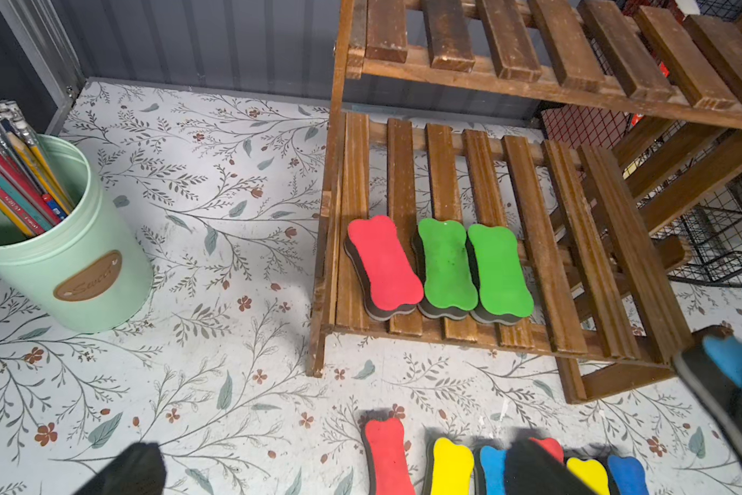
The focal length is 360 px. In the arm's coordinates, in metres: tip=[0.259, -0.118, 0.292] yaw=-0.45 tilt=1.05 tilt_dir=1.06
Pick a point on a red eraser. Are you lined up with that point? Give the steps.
Red eraser: pixel (384, 432)
Going straight down, the gripper lands at: (296, 491)
Error right in the picture ≈ 0.079 m
Error up in the picture ≈ 0.043 m
Picture right, in the arm's axes = (cos(yaw), sin(yaw)) = (cos(-0.45), sin(-0.45)) = (0.900, -0.435)
Picture up, in the arm's axes = (-sin(yaw), cos(yaw)) = (0.435, 0.900)
Move = error right · picture right + error up · picture up = 0.079 · (0.900, -0.435) + 0.043 · (0.435, 0.900) = (0.090, 0.004) m
New position = tip + move = (0.259, -0.118) + (0.090, 0.004) = (0.349, -0.114) m
Distance to move = √(0.090² + 0.004²) = 0.090 m
Lined up (within 0.02 m)? 0.090 ≥ 0.02, so no
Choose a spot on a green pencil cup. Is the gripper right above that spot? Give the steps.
Green pencil cup: pixel (81, 270)
Going straight down, the gripper lands at: (296, 491)
Error right in the picture ≈ -0.187 m
Error up in the picture ≈ 0.142 m
Picture right, in the arm's axes = (cos(yaw), sin(yaw)) = (cos(-0.45), sin(-0.45)) = (0.900, -0.435)
Picture up, in the arm's axes = (-sin(yaw), cos(yaw)) = (0.435, 0.900)
Move = error right · picture right + error up · picture up = -0.187 · (0.900, -0.435) + 0.142 · (0.435, 0.900) = (-0.107, 0.209) m
New position = tip + move = (0.259, -0.118) + (-0.107, 0.209) = (0.152, 0.091) m
Distance to move = √((-0.107)² + 0.209²) = 0.235 m
Lined up (within 0.02 m)? 0.235 ≥ 0.02, so no
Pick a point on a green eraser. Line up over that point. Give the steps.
Green eraser: pixel (506, 299)
Going straight down, the gripper lands at: (296, 491)
Error right in the picture ≈ 0.136 m
Error up in the picture ≈ 0.102 m
Picture right, in the arm's axes = (cos(yaw), sin(yaw)) = (cos(-0.45), sin(-0.45)) = (0.900, -0.435)
Picture up, in the arm's axes = (-sin(yaw), cos(yaw)) = (0.435, 0.900)
Move = error right · picture right + error up · picture up = 0.136 · (0.900, -0.435) + 0.102 · (0.435, 0.900) = (0.167, 0.033) m
New position = tip + move = (0.259, -0.118) + (0.167, 0.033) = (0.426, -0.085) m
Distance to move = √(0.167² + 0.033²) = 0.170 m
Lined up before moving (within 0.02 m)? 0.170 ≥ 0.02, so no
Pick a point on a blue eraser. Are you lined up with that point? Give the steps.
Blue eraser: pixel (625, 468)
Going straight down, the gripper lands at: (296, 491)
Error right in the picture ≈ 0.312 m
Error up in the picture ≈ 0.016 m
Picture right, in the arm's axes = (cos(yaw), sin(yaw)) = (cos(-0.45), sin(-0.45)) = (0.900, -0.435)
Picture up, in the arm's axes = (-sin(yaw), cos(yaw)) = (0.435, 0.900)
Move = error right · picture right + error up · picture up = 0.312 · (0.900, -0.435) + 0.016 · (0.435, 0.900) = (0.288, -0.121) m
New position = tip + move = (0.259, -0.118) + (0.288, -0.121) = (0.547, -0.239) m
Distance to move = √(0.288² + (-0.121)²) = 0.312 m
Lined up (within 0.02 m)? 0.312 ≥ 0.02, so no
